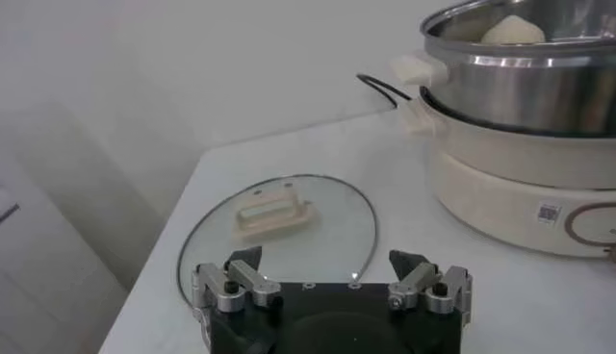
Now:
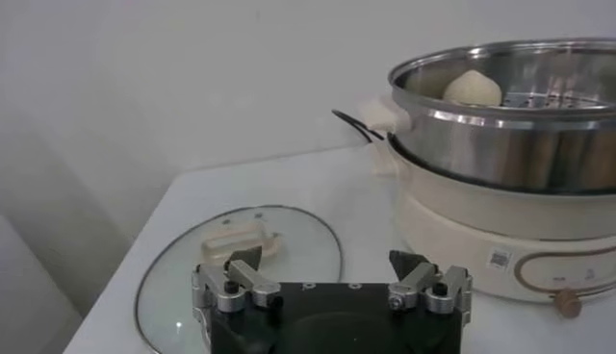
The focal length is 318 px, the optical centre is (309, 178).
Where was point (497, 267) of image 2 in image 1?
[545, 222]
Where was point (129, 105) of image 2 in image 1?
[155, 84]
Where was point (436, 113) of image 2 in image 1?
[476, 60]
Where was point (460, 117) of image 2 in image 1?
[503, 61]
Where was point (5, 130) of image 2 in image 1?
[43, 116]
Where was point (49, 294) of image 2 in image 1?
[97, 270]
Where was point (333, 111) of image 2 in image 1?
[358, 75]
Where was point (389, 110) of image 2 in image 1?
[423, 62]
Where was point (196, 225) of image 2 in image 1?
[228, 197]
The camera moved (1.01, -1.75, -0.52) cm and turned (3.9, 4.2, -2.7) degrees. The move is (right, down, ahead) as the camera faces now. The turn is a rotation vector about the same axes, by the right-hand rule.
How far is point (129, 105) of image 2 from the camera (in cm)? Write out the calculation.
Match in image 1: (155, 84)
Lens distortion: small
With the camera's turn undone = (155, 84) rotated by (-3.9, -4.2, 2.7) degrees = (133, 96)
Shift in y = 96 − 105 = -9 px, too small to triangulate
Depth ≈ 64.8 cm
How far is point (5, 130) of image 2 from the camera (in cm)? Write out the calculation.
Match in image 1: (43, 116)
Lens distortion: small
With the camera's turn undone = (43, 116) rotated by (-3.9, -4.2, 2.7) degrees = (8, 121)
Shift in y = 121 − 130 = -9 px, too small to triangulate
Depth ≈ 65.1 cm
